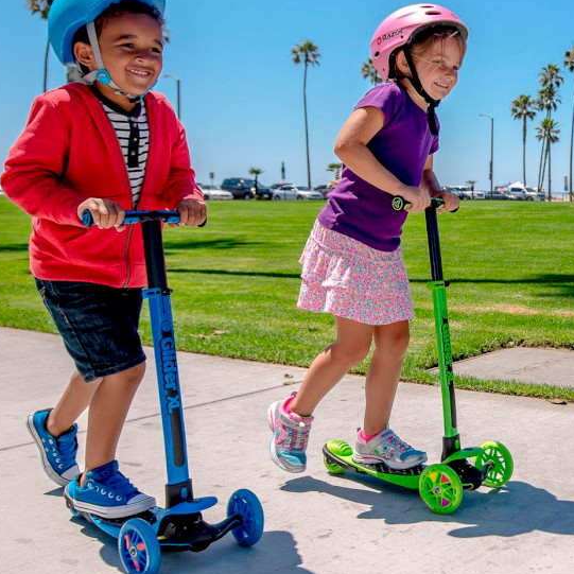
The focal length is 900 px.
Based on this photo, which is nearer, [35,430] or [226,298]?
[35,430]

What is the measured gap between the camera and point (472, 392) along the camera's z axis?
4.76 metres

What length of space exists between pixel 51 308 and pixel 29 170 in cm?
50

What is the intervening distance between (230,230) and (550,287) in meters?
13.9

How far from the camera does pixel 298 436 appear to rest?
3.54m

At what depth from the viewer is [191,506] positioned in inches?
109

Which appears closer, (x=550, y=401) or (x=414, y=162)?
(x=414, y=162)

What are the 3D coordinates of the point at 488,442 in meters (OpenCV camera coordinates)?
(0.74, 0.57, 3.34)

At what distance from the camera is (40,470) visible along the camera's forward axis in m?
3.70

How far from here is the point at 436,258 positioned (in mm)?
3396

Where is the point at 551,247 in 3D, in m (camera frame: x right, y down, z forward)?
(4.30, -0.64, 14.73)

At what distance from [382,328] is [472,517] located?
781 millimetres

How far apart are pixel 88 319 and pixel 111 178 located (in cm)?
47

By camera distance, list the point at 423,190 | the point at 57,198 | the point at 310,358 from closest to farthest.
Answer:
the point at 57,198
the point at 423,190
the point at 310,358

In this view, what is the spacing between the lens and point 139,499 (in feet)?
9.63

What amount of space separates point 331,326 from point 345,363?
3512 millimetres

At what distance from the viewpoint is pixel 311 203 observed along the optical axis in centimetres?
4606

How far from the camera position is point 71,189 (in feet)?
9.39

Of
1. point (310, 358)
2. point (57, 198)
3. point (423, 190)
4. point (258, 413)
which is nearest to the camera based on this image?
point (57, 198)

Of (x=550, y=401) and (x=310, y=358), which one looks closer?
(x=550, y=401)

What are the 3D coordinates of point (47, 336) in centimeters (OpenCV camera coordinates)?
(-179, 37, 670)

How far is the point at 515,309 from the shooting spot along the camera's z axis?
7.69m

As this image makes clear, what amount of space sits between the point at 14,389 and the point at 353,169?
105 inches
